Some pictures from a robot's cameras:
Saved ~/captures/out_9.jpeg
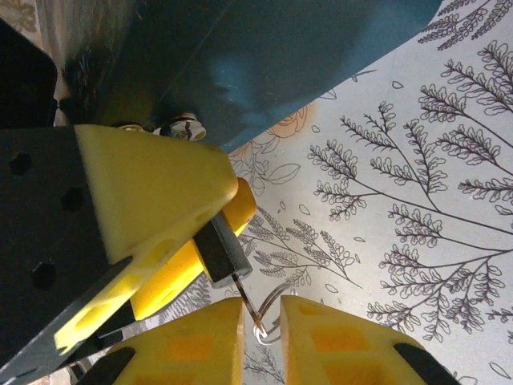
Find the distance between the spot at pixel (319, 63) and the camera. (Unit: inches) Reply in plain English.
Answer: Seen from the camera, the spot at pixel (319, 63) lies at a depth of 3.7 inches.
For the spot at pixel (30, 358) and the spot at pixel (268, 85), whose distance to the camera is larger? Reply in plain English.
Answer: Of the pair the spot at pixel (30, 358) and the spot at pixel (268, 85), the one farther out is the spot at pixel (268, 85).
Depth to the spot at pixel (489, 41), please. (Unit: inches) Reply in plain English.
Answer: The distance between the camera and the spot at pixel (489, 41) comes out to 3.6 inches.
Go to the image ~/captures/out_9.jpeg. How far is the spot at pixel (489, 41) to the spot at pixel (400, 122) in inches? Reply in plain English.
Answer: The spot at pixel (489, 41) and the spot at pixel (400, 122) are 1.3 inches apart.
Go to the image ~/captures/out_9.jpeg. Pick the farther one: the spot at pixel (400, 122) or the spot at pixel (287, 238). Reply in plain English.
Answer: Checking the spot at pixel (400, 122) against the spot at pixel (287, 238), the farther from the camera turns out to be the spot at pixel (287, 238).
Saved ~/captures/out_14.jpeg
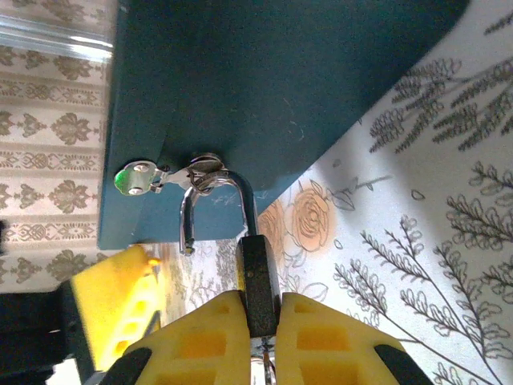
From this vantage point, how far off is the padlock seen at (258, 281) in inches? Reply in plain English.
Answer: Along the camera's viewing axis, the padlock seen at (258, 281) is 3.3 inches out.
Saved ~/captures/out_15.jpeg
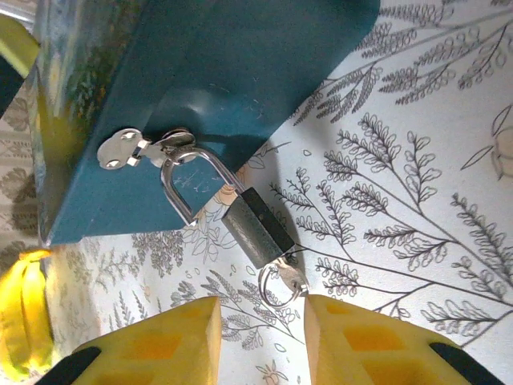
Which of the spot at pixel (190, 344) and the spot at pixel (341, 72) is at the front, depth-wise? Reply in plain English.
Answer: Between the spot at pixel (190, 344) and the spot at pixel (341, 72), the lens is nearest to the spot at pixel (190, 344).
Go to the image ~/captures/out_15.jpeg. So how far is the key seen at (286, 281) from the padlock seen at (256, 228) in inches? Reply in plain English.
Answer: distance from the key seen at (286, 281) to the padlock seen at (256, 228) is roughly 1.2 inches
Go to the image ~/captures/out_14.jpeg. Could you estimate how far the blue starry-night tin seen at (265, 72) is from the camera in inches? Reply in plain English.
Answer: The blue starry-night tin seen at (265, 72) sits 3.0 inches from the camera.
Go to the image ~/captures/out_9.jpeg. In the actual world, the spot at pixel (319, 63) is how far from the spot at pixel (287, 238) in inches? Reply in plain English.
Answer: Straight-line distance, the spot at pixel (319, 63) to the spot at pixel (287, 238): 3.4 inches.
